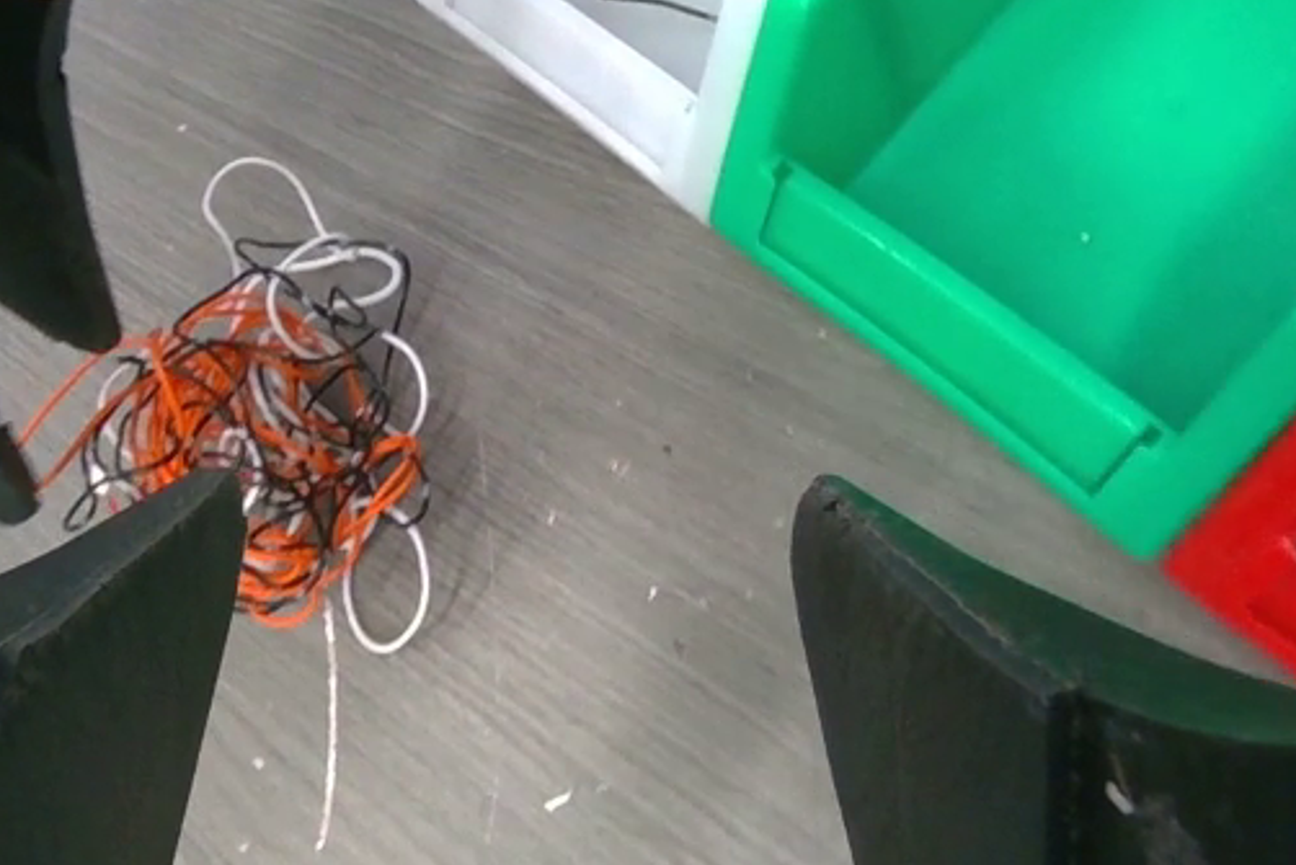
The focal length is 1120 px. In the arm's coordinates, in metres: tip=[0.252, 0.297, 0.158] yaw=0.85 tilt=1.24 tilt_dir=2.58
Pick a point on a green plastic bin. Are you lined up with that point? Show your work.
Green plastic bin: at (1201, 14)
Where the gripper would land, going straight down: (764, 607)
Error right in the image ≈ 0.116 m
Error up in the image ≈ 0.130 m
Image right, in the arm's axes = (cos(yaw), sin(yaw)) = (cos(0.85), sin(0.85)) = (0.660, 0.751)
Image up, in the arm's axes = (-sin(yaw), cos(yaw)) = (-0.751, 0.660)
Move = error right · image right + error up · image up = 0.116 · (0.660, 0.751) + 0.130 · (-0.751, 0.660) = (-0.021, 0.173) m
Goal = tip + move = (0.252, 0.297) + (-0.021, 0.173) = (0.231, 0.470) m
Length of the move = √((-0.021)² + 0.173²) = 0.174 m
Lined up (within 0.02 m)? 0.174 ≥ 0.02, so no
